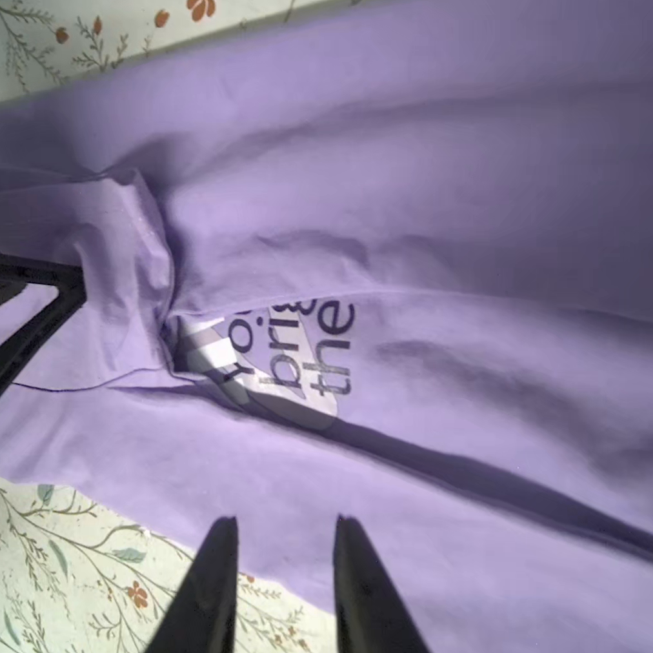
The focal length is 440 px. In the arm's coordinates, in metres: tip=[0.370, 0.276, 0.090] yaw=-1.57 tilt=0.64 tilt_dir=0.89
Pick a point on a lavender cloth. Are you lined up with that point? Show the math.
Lavender cloth: at (577, 170)
Going straight down, the gripper lands at: (384, 427)
Error right in the image: about 0.055 m
Error up in the image: about 0.081 m
Image right, in the arm's axes = (cos(yaw), sin(yaw)) = (cos(-1.57), sin(-1.57)) = (0.001, -1.000)
Image up, in the arm's axes = (-sin(yaw), cos(yaw)) = (1.000, 0.001)
Move = error right * image right + error up * image up = 0.055 * (0.001, -1.000) + 0.081 * (1.000, 0.001) = (0.081, -0.055) m
Goal = tip + move = (0.370, 0.276) + (0.081, -0.055) = (0.451, 0.221) m
Length of the move = sqrt(0.081^2 + (-0.055)^2) = 0.098 m
Lined up (within 0.02 m)? 0.098 >= 0.02, so no
